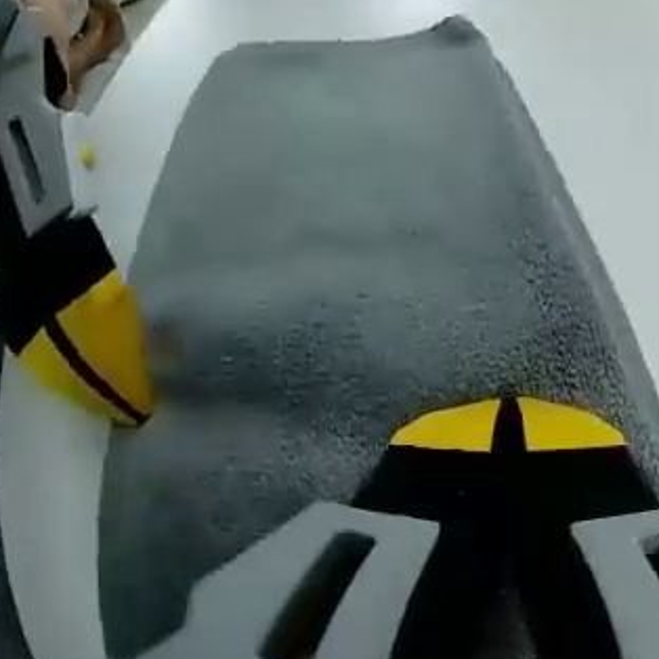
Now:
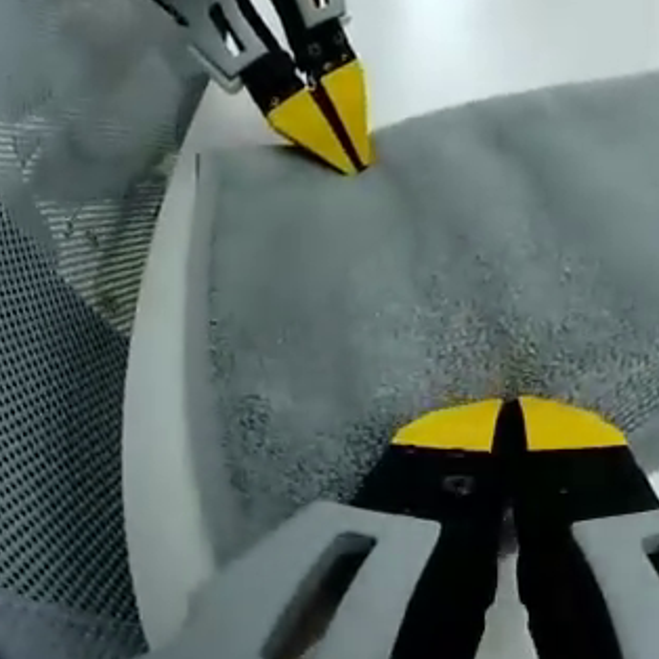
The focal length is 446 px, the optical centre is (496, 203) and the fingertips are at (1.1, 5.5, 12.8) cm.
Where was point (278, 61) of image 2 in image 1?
[7, 288]
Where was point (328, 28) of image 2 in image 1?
[57, 233]
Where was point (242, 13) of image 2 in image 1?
out of view
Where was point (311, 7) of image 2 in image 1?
[29, 202]
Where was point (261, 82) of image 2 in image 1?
[0, 317]
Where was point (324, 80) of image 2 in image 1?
[62, 317]
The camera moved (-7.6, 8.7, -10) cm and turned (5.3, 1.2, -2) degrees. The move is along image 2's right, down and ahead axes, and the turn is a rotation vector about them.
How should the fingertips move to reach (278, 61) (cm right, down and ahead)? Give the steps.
In image 1: (7, 288)
Lens distortion: too large to triangulate
Depth ≈ 16.8 cm
Right of the camera ≈ -9.4 cm
Down from the camera ≈ -6.1 cm
Offset = (right, down, depth) − fingertips = (-9.4, -6.1, 16.8) − (1.1, 5.5, 12.8) = (-10.5, -11.6, 4.0) cm
Between the fingers? no
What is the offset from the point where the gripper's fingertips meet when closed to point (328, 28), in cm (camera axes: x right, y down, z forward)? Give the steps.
In image 1: (57, 233)
Lens distortion: too large to triangulate
Depth ≈ 18.0 cm
Right of the camera ≈ -7.6 cm
Down from the camera ≈ -7.9 cm
Offset = (right, down, depth) − fingertips = (-7.6, -7.9, 18.0) − (1.1, 5.5, 12.8) = (-8.7, -13.4, 5.2) cm
Between the fingers? no
